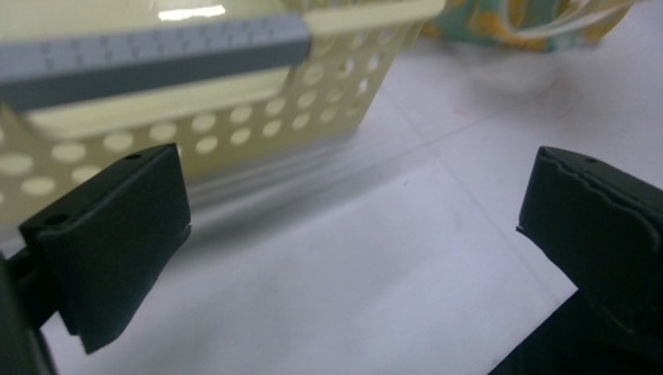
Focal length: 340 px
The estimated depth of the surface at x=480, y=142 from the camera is 21.7 cm.
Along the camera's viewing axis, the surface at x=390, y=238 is 16.8 cm out.
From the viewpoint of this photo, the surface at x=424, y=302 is 15.5 cm away.
